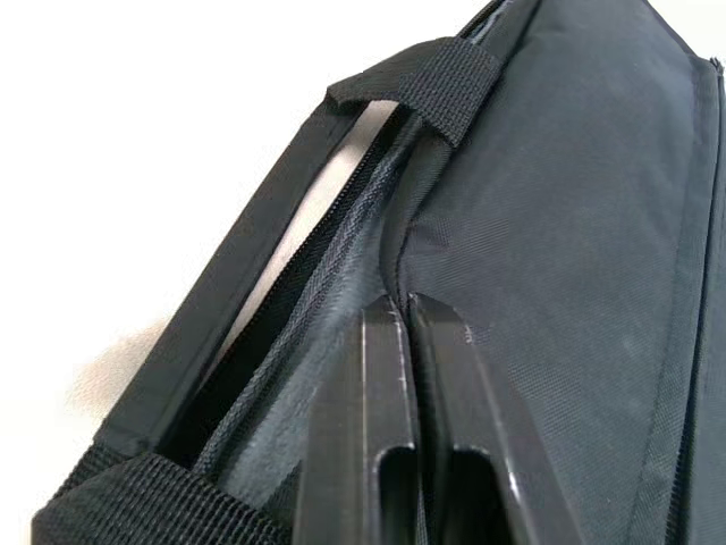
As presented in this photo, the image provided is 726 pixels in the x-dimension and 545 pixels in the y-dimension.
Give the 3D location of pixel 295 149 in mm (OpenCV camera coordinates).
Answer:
(-17, -32, 118)

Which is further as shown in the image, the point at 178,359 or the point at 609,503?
the point at 609,503

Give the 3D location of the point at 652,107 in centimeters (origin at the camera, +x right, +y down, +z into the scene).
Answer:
(12.6, -7.1, 19.0)

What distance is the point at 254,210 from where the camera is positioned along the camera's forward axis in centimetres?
10.7

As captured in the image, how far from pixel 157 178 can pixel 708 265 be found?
19.3 centimetres

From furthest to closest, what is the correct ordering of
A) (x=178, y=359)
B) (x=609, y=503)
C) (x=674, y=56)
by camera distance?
(x=674, y=56), (x=609, y=503), (x=178, y=359)

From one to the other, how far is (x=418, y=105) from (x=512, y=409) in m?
0.078

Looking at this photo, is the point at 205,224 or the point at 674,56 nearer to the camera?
the point at 205,224

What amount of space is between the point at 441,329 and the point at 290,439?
40mm

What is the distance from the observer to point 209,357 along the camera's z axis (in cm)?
8.9

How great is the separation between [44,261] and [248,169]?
0.049 meters

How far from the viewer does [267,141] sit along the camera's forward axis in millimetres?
117

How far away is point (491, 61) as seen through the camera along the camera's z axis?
0.123m

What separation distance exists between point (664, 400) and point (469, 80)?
0.376ft

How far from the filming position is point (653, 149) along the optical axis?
18.2 cm

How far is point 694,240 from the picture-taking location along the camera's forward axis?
0.568 ft

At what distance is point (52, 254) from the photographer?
0.312 feet

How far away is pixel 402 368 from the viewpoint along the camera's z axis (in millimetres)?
69

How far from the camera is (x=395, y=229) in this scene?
0.371 feet

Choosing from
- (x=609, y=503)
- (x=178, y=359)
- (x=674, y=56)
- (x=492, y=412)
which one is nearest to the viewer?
(x=492, y=412)

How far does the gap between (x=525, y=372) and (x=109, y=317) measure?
0.098 meters

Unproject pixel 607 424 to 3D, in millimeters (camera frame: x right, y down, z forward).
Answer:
(69, 43, 125)

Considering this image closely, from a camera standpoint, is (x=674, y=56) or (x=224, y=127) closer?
(x=224, y=127)
